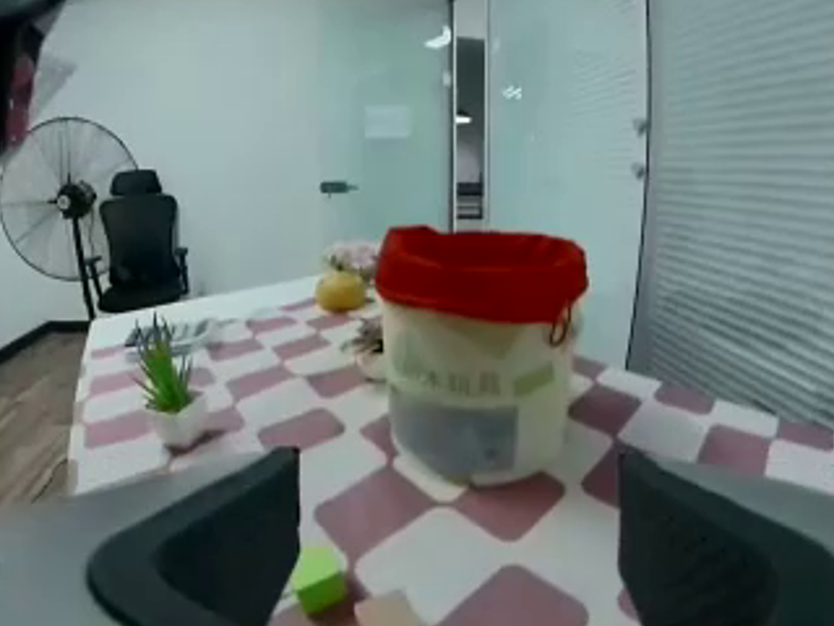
Question: Can you estimate how wide the red-rimmed white container near (462, 369) actually is?
Answer: 0.143 m

Question: I need the length of the red-rimmed white container near (462, 369).
Answer: 0.238 m

Question: Along the viewing direction, how far away is the red-rimmed white container near (462, 369)?
Answer: 0.274 m

